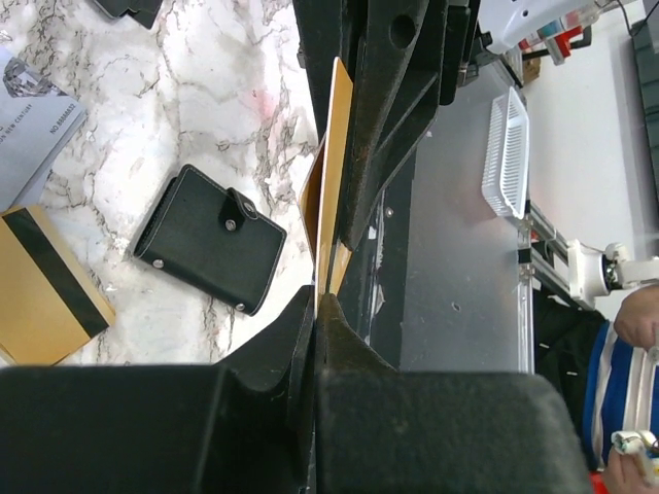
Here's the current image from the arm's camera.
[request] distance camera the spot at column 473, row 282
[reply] Approx. 0.650 metres
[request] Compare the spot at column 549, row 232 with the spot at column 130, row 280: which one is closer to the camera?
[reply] The spot at column 130, row 280
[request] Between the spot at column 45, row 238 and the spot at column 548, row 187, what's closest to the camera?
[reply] The spot at column 45, row 238
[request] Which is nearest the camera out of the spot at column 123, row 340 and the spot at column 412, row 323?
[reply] The spot at column 123, row 340
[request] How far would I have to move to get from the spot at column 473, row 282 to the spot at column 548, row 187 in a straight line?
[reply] Approx. 1.956 metres
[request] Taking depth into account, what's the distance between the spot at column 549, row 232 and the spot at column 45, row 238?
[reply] Approx. 0.944 metres
